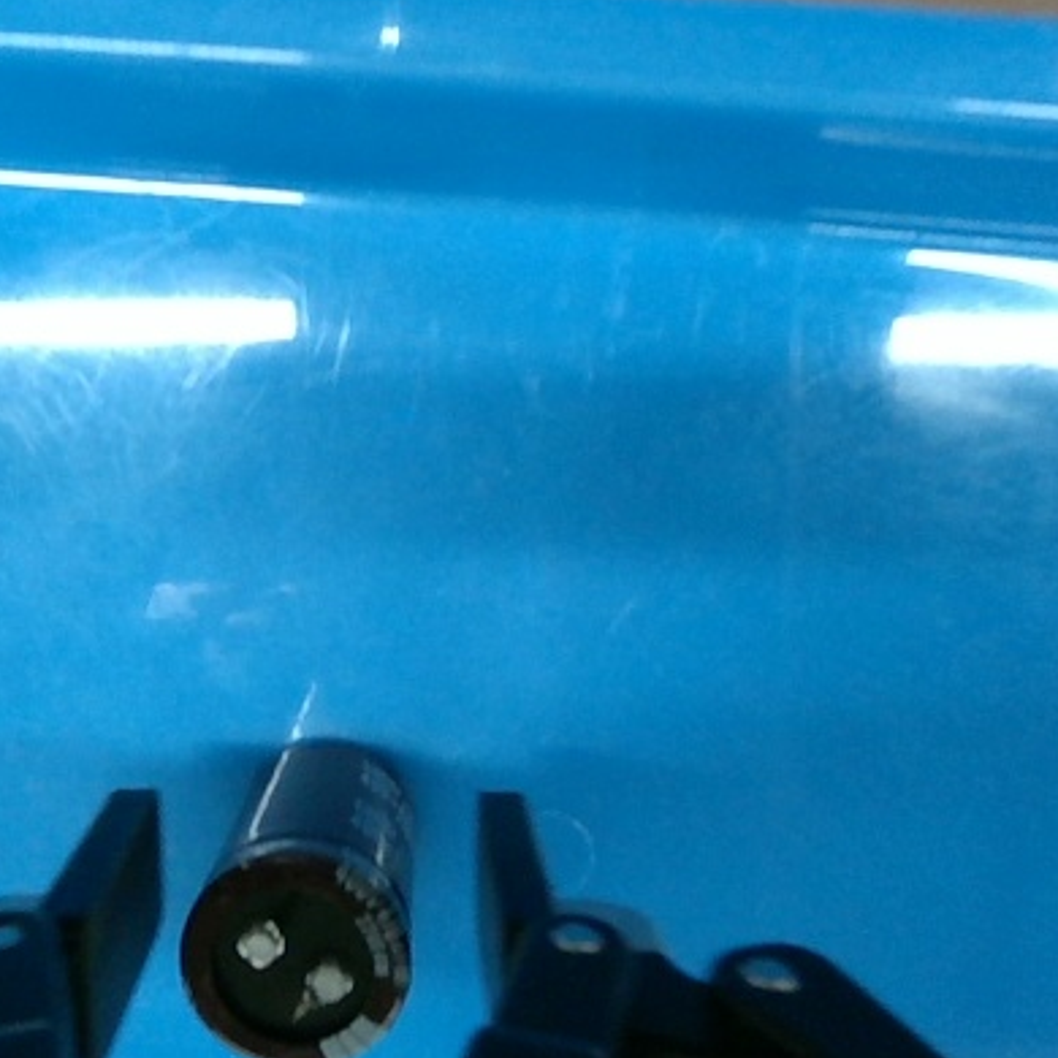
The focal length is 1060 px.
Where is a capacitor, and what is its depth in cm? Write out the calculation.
Location: (297, 958)
Opposite edges: (221, 858), (410, 953)
Size in pixels = sqrt((410 - 221)^2 + (953 - 858)^2) = 212 px
True size ≈ 2.6 cm
Depth = focal length * true size / size in pixels = 1060 * 2.6 / 212 = 13.0 cm
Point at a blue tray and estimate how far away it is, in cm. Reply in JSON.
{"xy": [66, 381], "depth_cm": 17.5}
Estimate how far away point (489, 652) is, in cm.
17.6
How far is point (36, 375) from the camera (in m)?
0.17
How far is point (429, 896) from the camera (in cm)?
18.1
